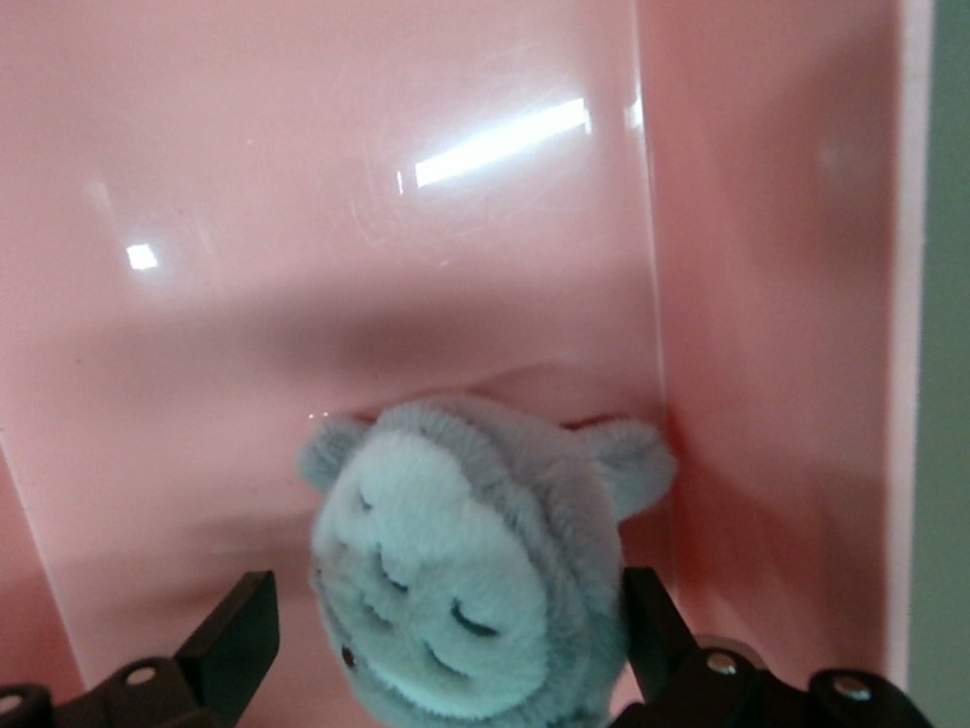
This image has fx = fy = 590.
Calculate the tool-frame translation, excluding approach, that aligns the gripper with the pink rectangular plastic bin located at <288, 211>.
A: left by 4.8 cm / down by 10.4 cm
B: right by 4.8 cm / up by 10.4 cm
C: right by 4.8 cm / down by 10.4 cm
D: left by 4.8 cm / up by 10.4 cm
D
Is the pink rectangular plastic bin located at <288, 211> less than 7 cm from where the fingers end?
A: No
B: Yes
A
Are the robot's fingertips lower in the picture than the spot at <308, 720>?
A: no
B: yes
A
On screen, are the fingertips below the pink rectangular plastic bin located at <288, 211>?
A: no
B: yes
B
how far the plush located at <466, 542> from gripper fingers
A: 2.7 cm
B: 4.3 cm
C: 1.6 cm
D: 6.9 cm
B
